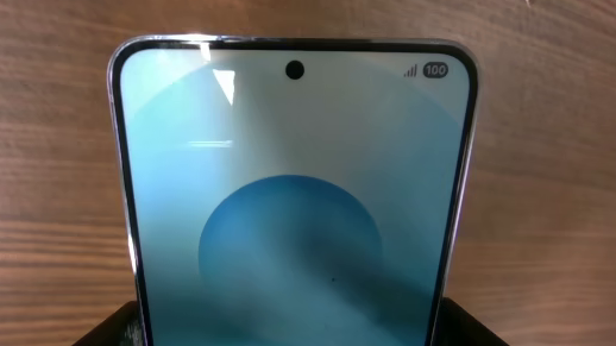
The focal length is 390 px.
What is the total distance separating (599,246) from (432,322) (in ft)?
0.924

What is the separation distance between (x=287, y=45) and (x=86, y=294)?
14.9 cm

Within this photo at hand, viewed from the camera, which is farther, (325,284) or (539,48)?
(539,48)

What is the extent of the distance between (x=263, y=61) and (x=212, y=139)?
0.056ft

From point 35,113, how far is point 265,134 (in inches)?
3.56

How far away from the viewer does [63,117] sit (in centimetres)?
12.0

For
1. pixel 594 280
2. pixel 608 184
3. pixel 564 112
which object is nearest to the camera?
pixel 564 112

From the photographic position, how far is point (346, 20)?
0.136 metres

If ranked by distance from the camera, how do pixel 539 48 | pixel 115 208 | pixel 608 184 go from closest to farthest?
1. pixel 115 208
2. pixel 539 48
3. pixel 608 184

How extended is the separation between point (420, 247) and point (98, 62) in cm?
10.7

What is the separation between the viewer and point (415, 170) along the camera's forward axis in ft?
0.250

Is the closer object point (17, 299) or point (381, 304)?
point (381, 304)

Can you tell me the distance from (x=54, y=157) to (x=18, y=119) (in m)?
0.016

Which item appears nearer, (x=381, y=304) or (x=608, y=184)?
(x=381, y=304)

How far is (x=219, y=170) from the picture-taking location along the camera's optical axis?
0.240 feet

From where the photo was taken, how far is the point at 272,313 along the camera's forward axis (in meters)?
0.084

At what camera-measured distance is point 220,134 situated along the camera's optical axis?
71mm

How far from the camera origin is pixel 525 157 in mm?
208

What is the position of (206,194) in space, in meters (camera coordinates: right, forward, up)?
(-0.020, 0.074, -0.004)

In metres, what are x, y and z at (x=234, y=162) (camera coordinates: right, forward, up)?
(-0.014, 0.073, 0.002)

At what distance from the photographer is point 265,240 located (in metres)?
0.078

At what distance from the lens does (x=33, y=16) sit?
0.104 metres

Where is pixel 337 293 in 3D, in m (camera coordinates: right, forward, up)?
(0.006, 0.083, -0.026)
